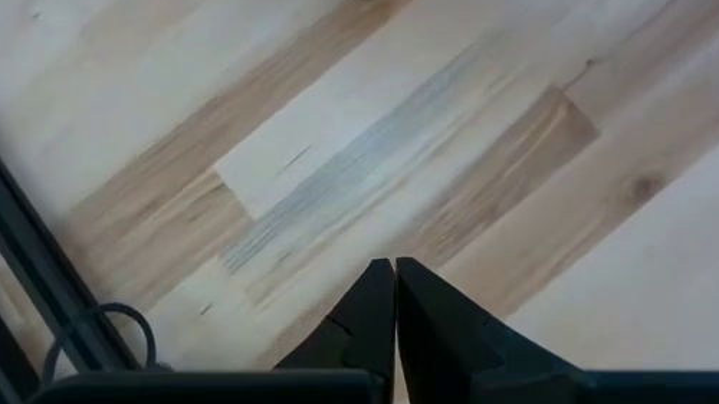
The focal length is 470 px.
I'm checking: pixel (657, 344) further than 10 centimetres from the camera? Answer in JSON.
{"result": true}
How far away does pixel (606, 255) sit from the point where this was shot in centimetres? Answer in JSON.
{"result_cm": 26}
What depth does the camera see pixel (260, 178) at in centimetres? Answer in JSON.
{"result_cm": 28}
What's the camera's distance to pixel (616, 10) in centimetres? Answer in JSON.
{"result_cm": 27}
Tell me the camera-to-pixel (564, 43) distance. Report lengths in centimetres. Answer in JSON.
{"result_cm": 27}
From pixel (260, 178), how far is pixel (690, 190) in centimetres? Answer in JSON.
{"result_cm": 24}
